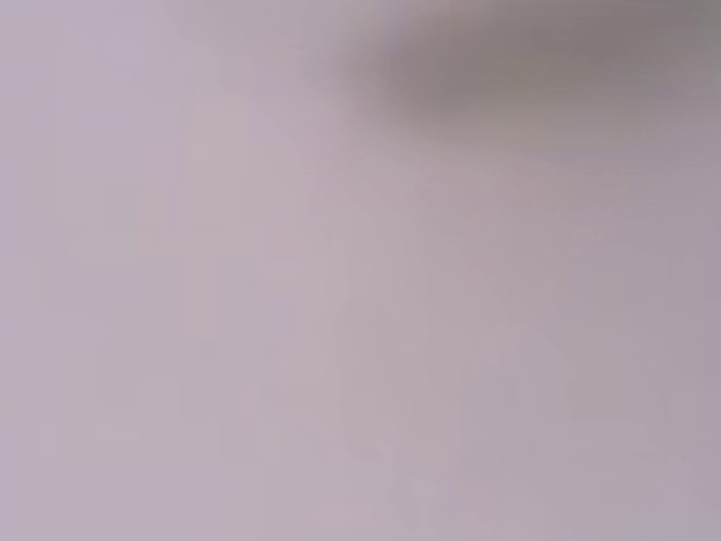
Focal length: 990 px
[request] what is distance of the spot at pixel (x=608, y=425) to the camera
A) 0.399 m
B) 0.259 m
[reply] B)
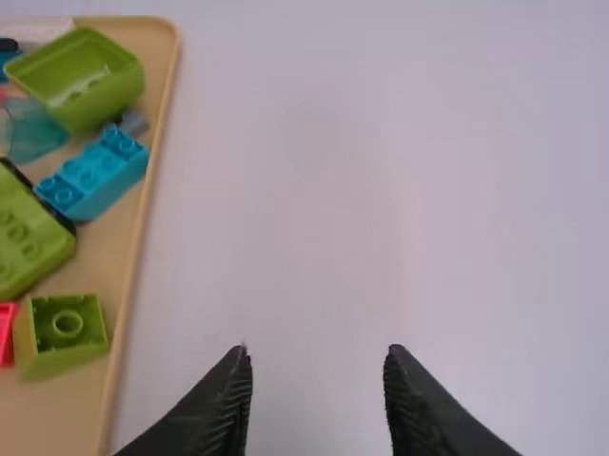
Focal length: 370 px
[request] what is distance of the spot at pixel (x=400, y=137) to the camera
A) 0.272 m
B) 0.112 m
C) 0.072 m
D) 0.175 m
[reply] A)
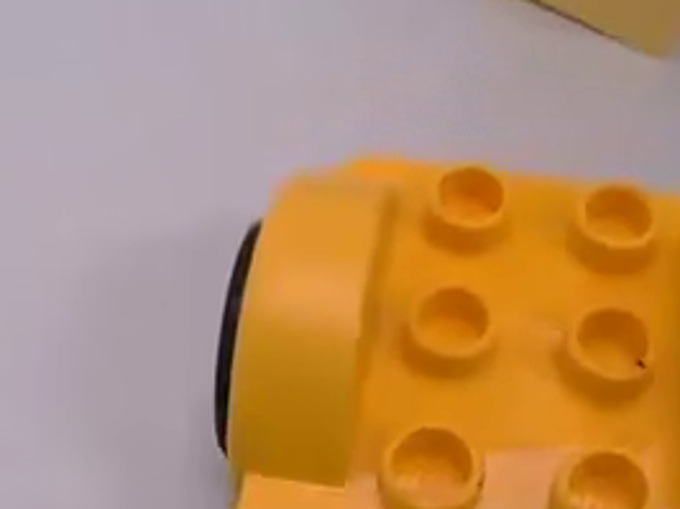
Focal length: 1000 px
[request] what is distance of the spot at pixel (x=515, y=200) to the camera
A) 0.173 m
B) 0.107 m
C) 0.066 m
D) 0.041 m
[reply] B)
